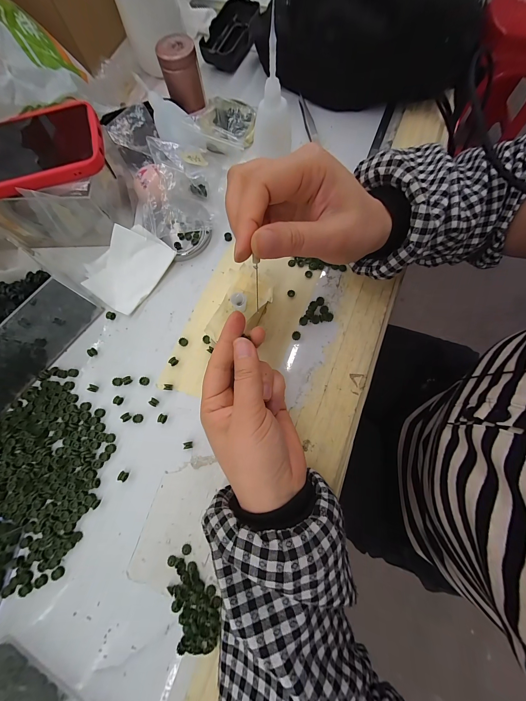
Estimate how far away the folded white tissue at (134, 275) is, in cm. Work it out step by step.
Edge pixels: (156, 236), (106, 308)
True size ≈ 9.5 cm
Size in pixels = √((156 − 106)² + (308 − 236)²) = 88 px
Focal length ≈ 250 px
Depth = focal length × true size / size in pixels = 250 × 9.5 / 88 = 27.0 cm
